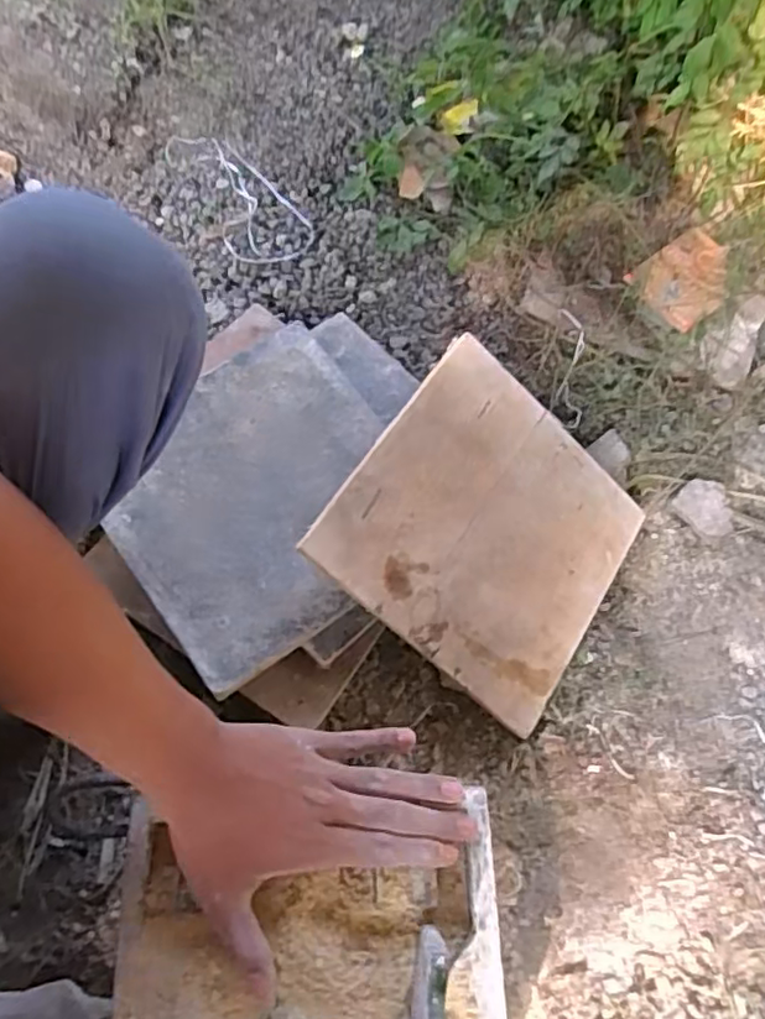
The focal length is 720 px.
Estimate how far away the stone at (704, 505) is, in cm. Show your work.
Endpoints: (670, 510), (731, 510)
Real span ≈ 5.9 cm
Apparent span = 731 − 670 = 61 px
Distance = focal length × real span / apparent span = 720 × 5.9 / 61 = 69.6 cm
